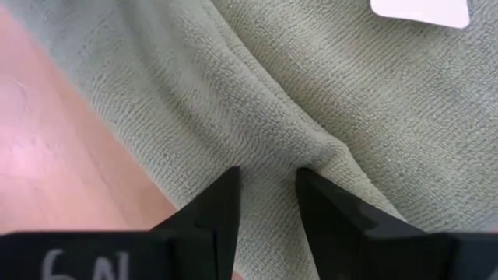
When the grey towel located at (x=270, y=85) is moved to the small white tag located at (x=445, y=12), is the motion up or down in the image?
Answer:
Up.
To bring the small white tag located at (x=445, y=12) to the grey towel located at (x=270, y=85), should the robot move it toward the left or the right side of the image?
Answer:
Left.
